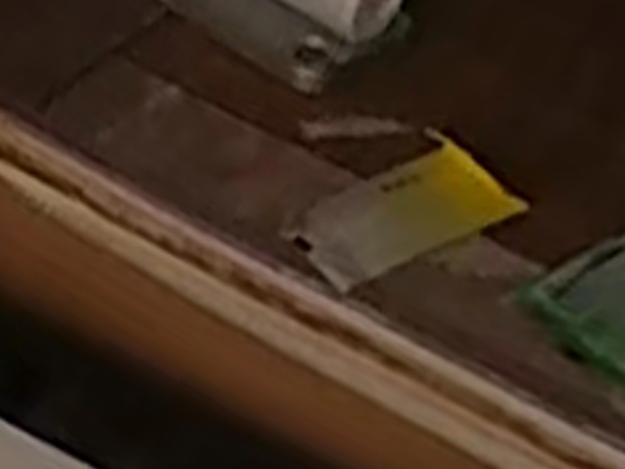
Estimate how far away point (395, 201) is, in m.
0.65
